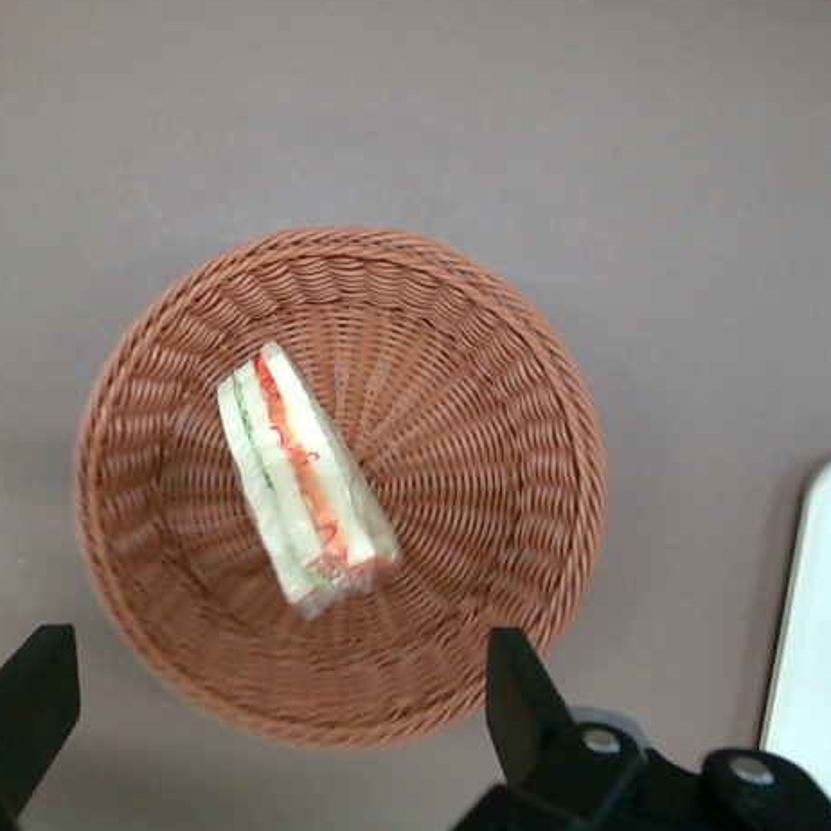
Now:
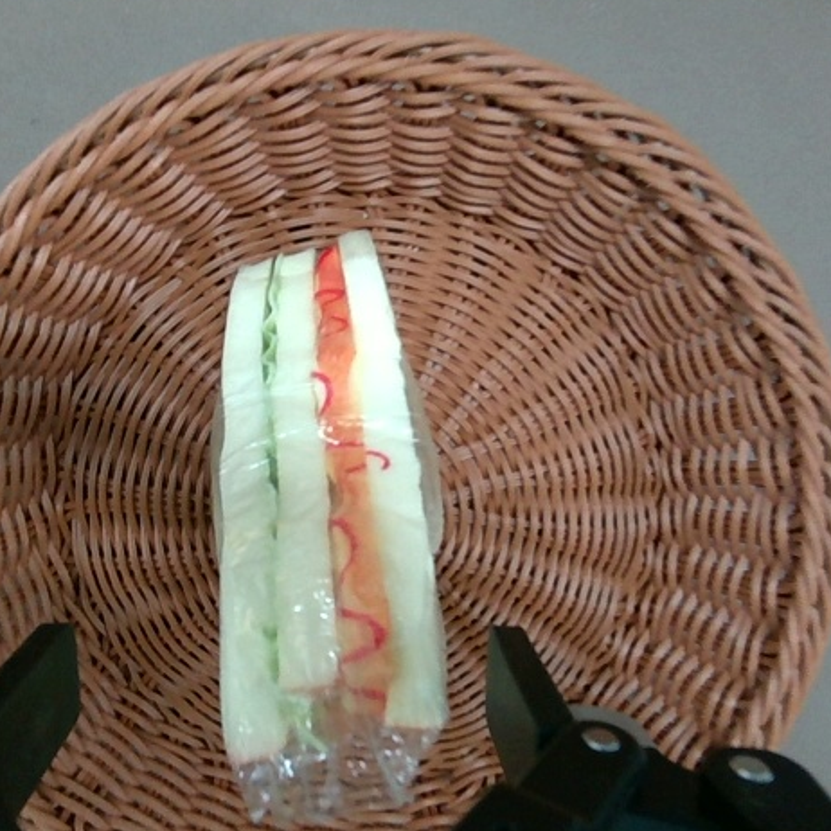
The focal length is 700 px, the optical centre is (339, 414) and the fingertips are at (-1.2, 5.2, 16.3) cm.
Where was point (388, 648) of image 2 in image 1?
[339, 534]
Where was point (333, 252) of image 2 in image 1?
[261, 358]
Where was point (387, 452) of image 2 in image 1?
[316, 450]
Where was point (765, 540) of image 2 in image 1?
[566, 480]
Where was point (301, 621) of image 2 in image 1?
[299, 537]
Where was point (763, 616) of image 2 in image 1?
[566, 521]
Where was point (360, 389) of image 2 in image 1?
[294, 426]
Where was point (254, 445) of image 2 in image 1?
[255, 472]
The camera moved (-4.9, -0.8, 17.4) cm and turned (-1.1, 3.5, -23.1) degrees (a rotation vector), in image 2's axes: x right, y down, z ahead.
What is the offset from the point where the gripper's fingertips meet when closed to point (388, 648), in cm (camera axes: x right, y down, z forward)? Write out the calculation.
Same point in image 1: (339, 534)
Lens distortion: small
Without the rotation = (339, 534) rotated by (1.1, -3.5, 23.1) degrees = (253, 503)
Parallax in y = 503 - 648 = -145 px
Pixels from centre = 503 - 414 = 89 px
Depth = (focal length * move down - pixels from centre * move ahead) / parallax = (700 * (-0.8) - 89 * 17.4) / (-145) = (-560 - 1548.6) / (-145) = -2108.6 / (-145) = 14.5 cm
Right of the camera = (x - centre x) * depth / focal length = (388 - 339) * 14.5 / 700 = 1.0 cm
Down from the camera = (y - centre y) * depth / focal length = (648 - 414) * 14.5 / 700 = 4.8 cm
From the fingertips = (right, down, depth) - fingertips = (1.0, 4.8, 14.5) - (-1.2, 5.2, 16.3) = (2.2, -0.4, -1.8) cm
Would closing now pinch that exact spot? maybe
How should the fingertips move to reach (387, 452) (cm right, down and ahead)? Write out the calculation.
Same point in image 1: (316, 450)
Lens distortion: small
Without the rotation = (316, 450) rotated by (1.1, -3.5, 23.1) degrees = (265, 417)
Parallax in x = 265 - 387 = -122 px
Pixels from centre = 265 - 339 = -74 px
Depth = (focal length * move right - pixels from centre * move ahead) / parallax = (700 * (-4.9) - (-74) * 17.4) / (-122) = (-3430 - (-1287.6)) / (-122) = -2142.4 / (-122) = 17.6 cm
Right of the camera = (x - centre x) * depth / focal length = (387 - 339) * 17.6 / 700 = 1.2 cm
Down from the camera = (y - centre y) * depth / focal length = (452 - 414) * 17.6 / 700 = 1.0 cm
From the fingertips = (right, down, depth) - fingertips = (1.2, 1.0, 17.6) - (-1.2, 5.2, 16.3) = (2.4, -4.2, 1.3) cm
Would closing now pinch that exact spot? no
